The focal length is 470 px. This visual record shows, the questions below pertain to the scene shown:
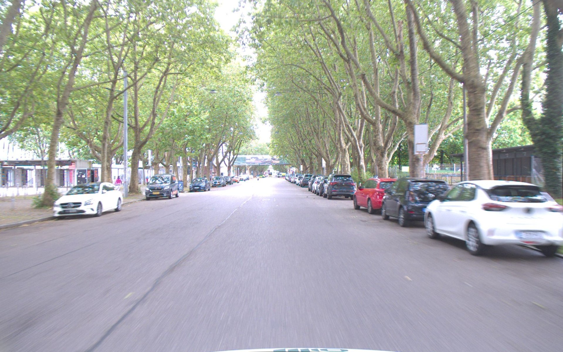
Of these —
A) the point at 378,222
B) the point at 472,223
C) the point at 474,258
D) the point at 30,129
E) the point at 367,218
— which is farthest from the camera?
the point at 30,129

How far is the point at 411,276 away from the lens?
707cm

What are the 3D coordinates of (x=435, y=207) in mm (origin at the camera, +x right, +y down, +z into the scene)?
(3729, 820, 11807)

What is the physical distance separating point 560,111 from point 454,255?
60.4 feet

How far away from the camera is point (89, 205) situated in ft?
64.9

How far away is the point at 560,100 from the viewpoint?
23.7 metres

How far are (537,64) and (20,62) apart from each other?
34.4m

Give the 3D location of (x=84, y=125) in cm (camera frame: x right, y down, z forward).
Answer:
(-2081, -463, 4877)

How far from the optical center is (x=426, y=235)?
40.7 feet

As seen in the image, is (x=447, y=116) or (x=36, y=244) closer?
(x=36, y=244)

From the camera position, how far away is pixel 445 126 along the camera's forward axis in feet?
149

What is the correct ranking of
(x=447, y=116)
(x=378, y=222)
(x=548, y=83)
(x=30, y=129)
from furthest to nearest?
(x=447, y=116) → (x=30, y=129) → (x=548, y=83) → (x=378, y=222)

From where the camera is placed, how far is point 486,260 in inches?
343

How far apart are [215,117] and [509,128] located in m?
37.1

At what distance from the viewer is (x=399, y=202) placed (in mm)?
15237

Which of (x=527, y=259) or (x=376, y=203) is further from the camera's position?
(x=376, y=203)

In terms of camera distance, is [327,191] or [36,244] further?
[327,191]

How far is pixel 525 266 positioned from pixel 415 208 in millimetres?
6222

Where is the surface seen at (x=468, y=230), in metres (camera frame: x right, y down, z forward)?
(3.82, 1.14, 9.93)

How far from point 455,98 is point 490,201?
3762 cm

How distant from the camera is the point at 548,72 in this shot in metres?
24.0

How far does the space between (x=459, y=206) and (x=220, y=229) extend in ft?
21.9

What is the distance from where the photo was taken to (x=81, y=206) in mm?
19630
